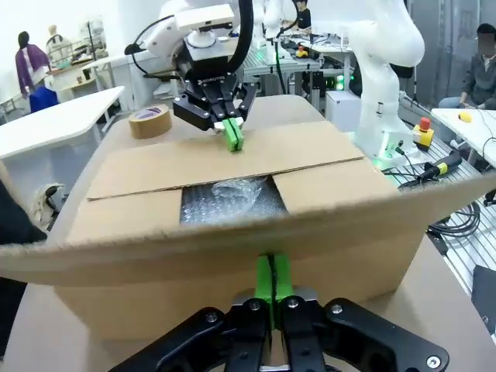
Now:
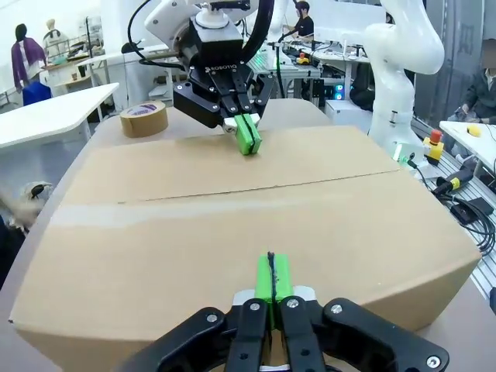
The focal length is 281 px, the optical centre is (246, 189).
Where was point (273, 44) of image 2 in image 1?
[271, 40]
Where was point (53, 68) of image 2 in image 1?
[57, 73]
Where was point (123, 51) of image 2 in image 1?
[126, 53]
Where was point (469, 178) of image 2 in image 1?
[458, 163]
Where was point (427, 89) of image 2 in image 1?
[428, 76]
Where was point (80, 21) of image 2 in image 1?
[80, 24]
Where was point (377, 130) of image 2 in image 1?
[367, 121]
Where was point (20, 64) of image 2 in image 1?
[25, 71]
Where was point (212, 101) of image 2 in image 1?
[204, 109]
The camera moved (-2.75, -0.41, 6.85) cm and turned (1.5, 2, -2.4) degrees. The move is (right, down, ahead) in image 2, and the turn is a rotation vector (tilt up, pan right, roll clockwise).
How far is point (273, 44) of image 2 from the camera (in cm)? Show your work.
Same point in image 1: (271, 40)
Lens distortion: too large to triangulate
Depth ≈ 186.5 cm
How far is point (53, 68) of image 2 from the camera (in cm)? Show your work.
Same point in image 1: (57, 73)
Lens distortion: too large to triangulate
Depth ≈ 286.9 cm
